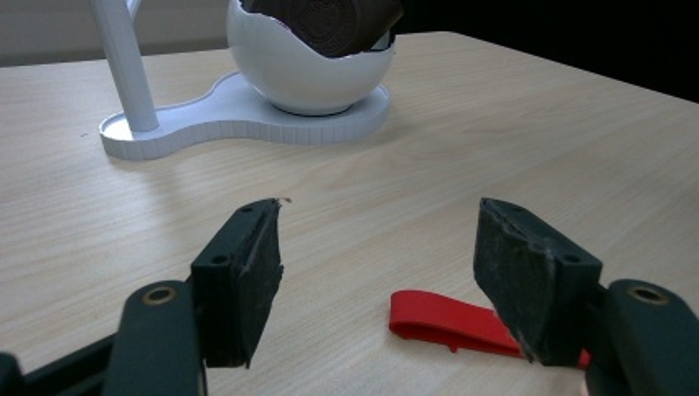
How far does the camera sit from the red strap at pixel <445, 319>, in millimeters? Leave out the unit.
148
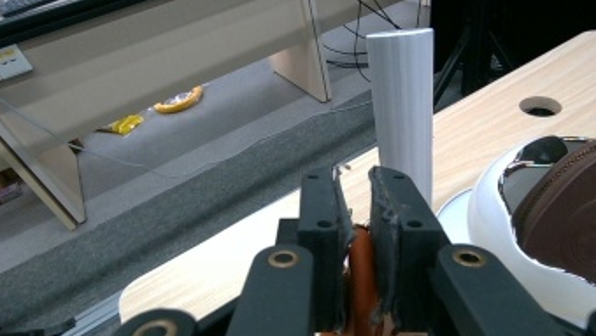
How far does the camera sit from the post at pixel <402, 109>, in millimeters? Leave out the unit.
121
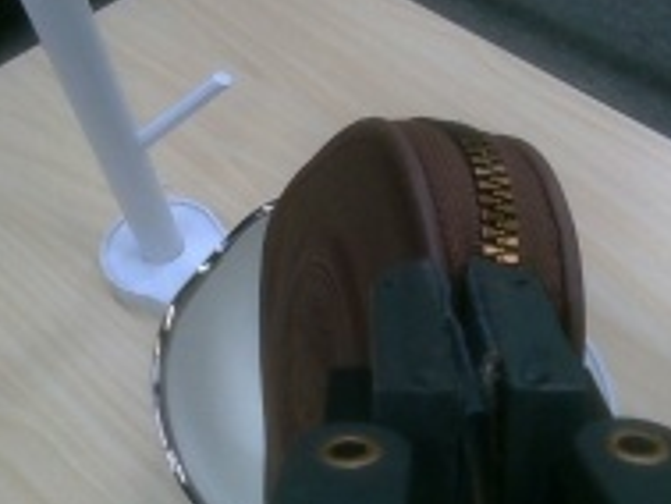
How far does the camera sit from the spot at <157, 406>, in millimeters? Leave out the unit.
256
